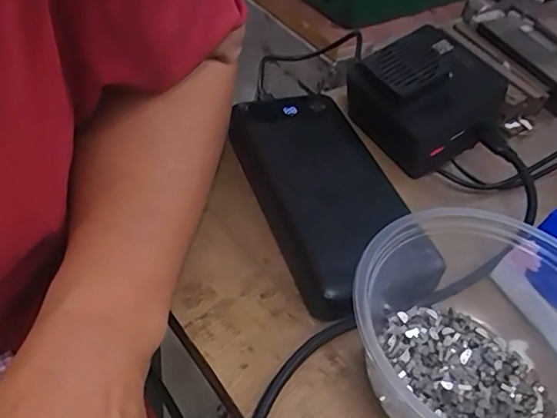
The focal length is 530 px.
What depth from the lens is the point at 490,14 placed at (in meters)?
0.438

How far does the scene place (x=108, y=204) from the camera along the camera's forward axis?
9.40 inches

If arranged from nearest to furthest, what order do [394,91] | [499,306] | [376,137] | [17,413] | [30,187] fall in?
[17,413] → [30,187] → [499,306] → [394,91] → [376,137]

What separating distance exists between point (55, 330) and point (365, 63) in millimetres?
230

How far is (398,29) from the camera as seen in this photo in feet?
1.706

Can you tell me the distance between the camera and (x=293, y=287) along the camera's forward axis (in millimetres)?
278

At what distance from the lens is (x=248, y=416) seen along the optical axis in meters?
0.230

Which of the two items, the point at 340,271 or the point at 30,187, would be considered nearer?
the point at 30,187

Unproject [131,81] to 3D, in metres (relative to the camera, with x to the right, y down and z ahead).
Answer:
(-0.065, -0.056, 0.236)

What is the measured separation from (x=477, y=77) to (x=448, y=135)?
4.0 cm

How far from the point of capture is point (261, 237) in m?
0.298

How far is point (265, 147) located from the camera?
0.315 m

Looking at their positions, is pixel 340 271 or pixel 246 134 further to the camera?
pixel 246 134

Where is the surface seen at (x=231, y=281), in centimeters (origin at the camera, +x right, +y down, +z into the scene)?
(-2.4, 3.7, 27.4)

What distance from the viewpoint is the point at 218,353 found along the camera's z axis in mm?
247

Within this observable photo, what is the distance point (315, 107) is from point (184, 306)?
0.156 m

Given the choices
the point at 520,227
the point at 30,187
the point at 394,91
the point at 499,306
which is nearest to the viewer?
the point at 30,187

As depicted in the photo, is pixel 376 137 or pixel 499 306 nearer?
pixel 499 306

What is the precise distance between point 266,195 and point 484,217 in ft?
0.391

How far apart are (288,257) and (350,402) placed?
0.082 metres

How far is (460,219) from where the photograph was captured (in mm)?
247

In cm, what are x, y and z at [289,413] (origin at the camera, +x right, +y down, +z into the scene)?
(0.5, 8.8, 23.1)
